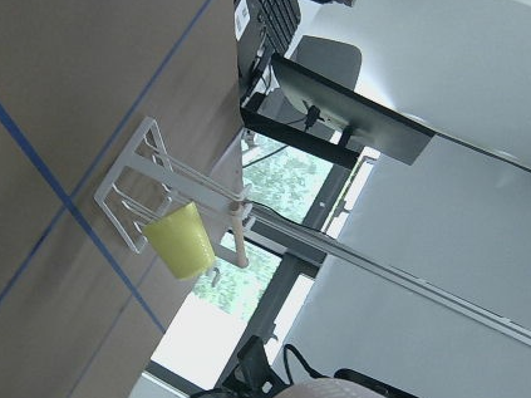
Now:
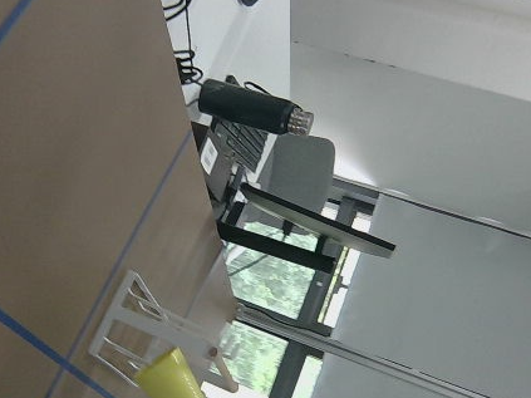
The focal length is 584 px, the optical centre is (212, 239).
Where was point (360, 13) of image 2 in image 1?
out of view
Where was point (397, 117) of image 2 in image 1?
[429, 31]
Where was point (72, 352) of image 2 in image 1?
[76, 191]
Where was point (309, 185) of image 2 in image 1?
hidden
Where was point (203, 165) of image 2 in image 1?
[236, 24]
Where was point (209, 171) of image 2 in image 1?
[238, 36]
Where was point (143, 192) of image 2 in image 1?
[172, 24]
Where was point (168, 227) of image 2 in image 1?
[191, 80]
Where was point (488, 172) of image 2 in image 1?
[515, 103]
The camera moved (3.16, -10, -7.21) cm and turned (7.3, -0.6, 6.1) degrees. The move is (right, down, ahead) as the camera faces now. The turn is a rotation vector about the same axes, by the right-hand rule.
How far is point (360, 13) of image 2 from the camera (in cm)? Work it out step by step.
Match in image 1: out of view, so can't triangulate
Depth ~ 247.0 cm
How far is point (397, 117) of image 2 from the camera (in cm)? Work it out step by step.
Match in image 1: (429, 31)
Lens distortion: small
Corrected for the turn = (429, 31) rotated by (-7.3, 0.6, -6.1) degrees = (409, 90)
Disparity in y = 90 - 117 = -27 px
Pixels from centre = 90 - 239 = -149 px
Depth = (focal length * move down - pixels from centre * move ahead) / disparity = (584 * (-10) - (-149) * (-7.21)) / (-27) = (-5840 - 1074.29) / (-27) = -6914.29 / (-27) = 256.1 cm
